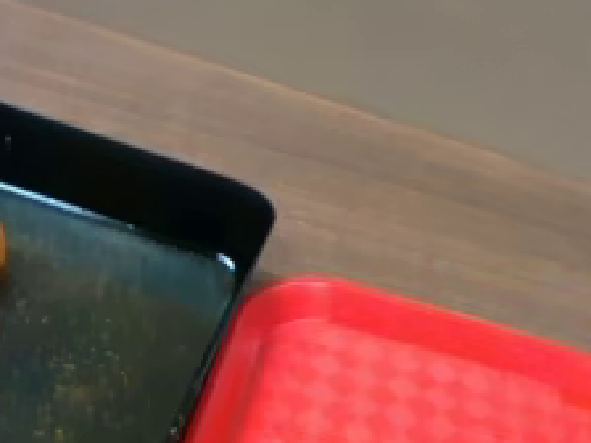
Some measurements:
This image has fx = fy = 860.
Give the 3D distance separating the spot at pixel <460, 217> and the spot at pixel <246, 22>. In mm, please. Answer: About 209 millimetres, straight-line.
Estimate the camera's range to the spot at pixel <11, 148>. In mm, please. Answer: I'd say 412 millimetres.
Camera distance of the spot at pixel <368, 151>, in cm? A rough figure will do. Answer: It's 56 centimetres away.
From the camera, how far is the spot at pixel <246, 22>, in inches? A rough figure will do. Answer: 24 inches, roughly.
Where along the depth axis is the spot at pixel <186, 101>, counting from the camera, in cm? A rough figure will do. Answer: About 56 centimetres.
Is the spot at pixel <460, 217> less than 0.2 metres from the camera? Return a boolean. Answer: false
